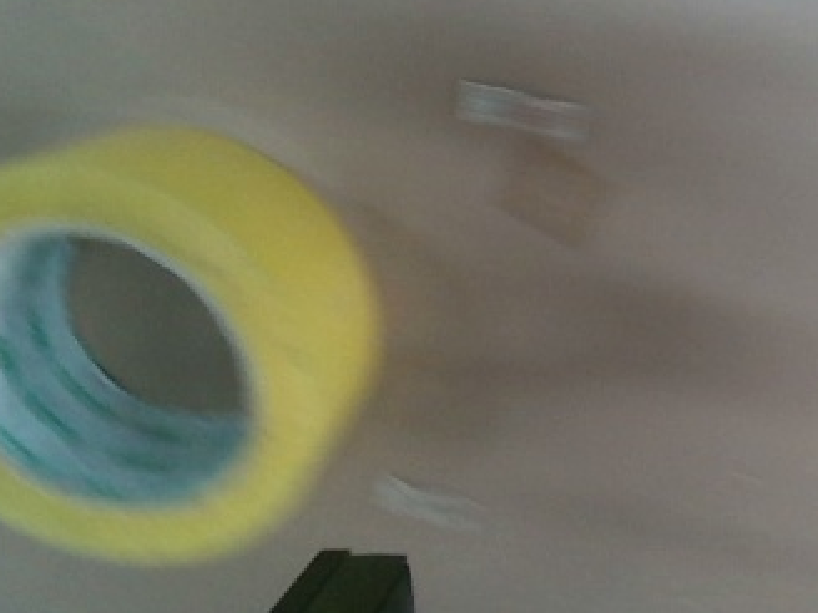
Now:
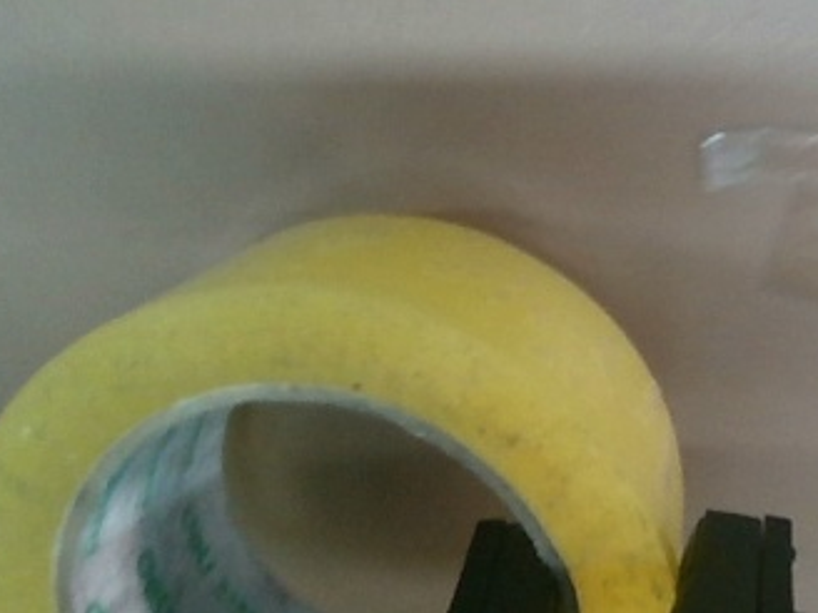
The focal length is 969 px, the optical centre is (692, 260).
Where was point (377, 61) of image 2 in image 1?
out of view
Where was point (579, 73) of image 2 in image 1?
[381, 10]
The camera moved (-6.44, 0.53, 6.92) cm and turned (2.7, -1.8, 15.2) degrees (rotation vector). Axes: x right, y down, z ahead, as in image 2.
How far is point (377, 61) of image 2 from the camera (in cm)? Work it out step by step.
Match in image 1: out of view, so can't triangulate
Estimated depth: about 18.6 cm
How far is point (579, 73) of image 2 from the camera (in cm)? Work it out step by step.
Match in image 1: (381, 10)
Lens distortion: small
With the camera's turn undone = (381, 10) rotated by (-2.7, 1.8, -15.2) degrees = (369, 144)
Disparity in x = 369 - 579 = -210 px
Pixels from centre = 369 - 692 = -323 px
Depth = (focal length * move right - pixels from centre * move ahead) / disparity = (969 * (-6.44) - (-323) * 6.92) / (-210) = (-6240.36 - (-2235.16)) / (-210) = -4005.2 / (-210) = 19.1 cm
